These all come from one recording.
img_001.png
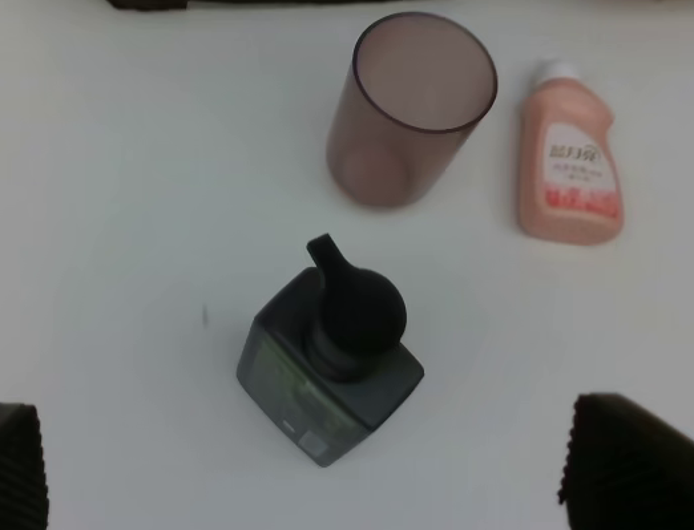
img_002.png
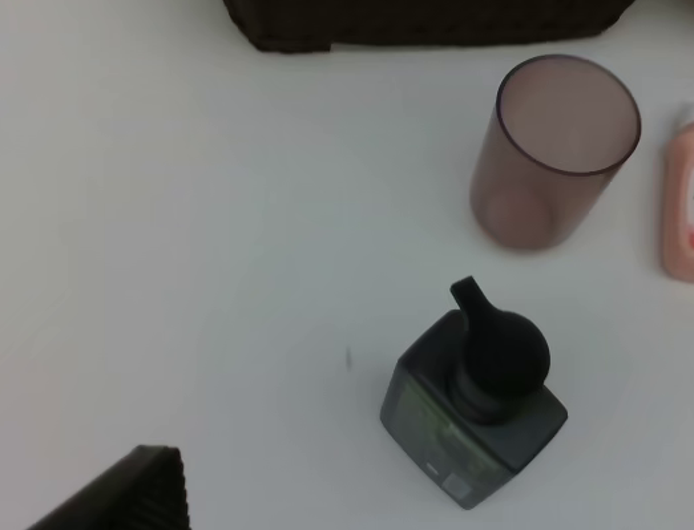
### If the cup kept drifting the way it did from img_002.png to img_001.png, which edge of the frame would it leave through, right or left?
left

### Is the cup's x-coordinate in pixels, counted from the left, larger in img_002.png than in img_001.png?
yes

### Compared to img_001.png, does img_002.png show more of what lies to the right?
no

